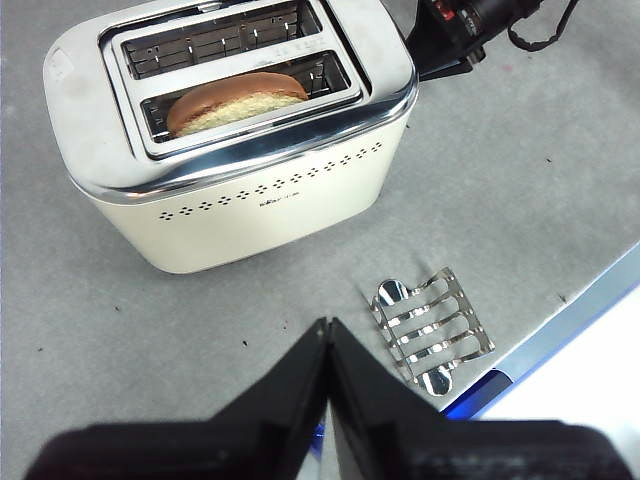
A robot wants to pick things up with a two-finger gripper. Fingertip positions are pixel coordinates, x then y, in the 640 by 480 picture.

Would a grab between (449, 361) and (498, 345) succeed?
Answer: Yes

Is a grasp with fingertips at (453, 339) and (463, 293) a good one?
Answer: No

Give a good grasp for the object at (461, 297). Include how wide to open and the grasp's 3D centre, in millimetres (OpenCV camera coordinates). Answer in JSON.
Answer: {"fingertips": [[434, 324], [480, 307]], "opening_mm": 48, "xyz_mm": [121, 70, 422]}

